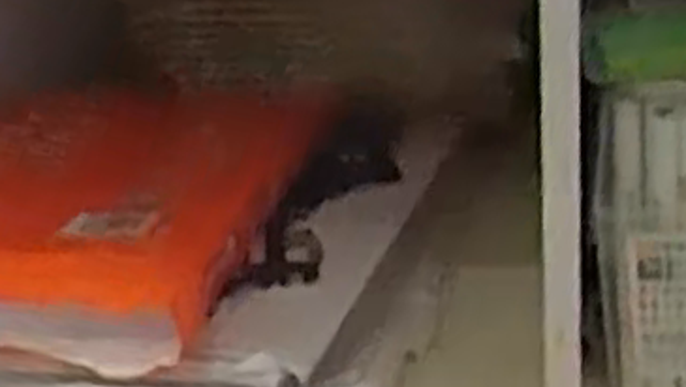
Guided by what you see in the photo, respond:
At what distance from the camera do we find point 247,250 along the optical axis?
2.339 feet

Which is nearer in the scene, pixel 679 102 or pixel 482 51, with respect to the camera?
pixel 679 102

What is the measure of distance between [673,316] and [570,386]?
0.220ft

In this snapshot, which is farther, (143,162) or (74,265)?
(143,162)

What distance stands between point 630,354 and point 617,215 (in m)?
0.075

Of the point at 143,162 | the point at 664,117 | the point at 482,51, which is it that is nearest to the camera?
the point at 664,117

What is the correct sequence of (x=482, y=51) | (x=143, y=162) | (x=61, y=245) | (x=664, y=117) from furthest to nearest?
(x=482, y=51) → (x=143, y=162) → (x=61, y=245) → (x=664, y=117)

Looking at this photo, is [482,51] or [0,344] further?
[482,51]

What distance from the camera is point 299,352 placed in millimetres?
624

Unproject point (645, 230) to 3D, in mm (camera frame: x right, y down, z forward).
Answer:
(139, 17, 585)

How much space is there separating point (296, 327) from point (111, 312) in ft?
0.308

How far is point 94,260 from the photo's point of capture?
61.8 centimetres

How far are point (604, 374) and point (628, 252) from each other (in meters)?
0.078

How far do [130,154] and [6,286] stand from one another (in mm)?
212

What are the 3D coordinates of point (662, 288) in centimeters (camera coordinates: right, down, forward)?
(14.8, 4.4, 59.2)

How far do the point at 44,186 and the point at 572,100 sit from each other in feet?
1.266

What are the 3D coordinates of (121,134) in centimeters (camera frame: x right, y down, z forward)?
(-14.0, -3.8, 82.5)

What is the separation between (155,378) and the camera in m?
0.620

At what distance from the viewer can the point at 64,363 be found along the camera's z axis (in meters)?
0.622

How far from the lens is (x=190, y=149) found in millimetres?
831

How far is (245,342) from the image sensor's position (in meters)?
0.624

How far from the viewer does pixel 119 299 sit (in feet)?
1.935

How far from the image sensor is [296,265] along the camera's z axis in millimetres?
702
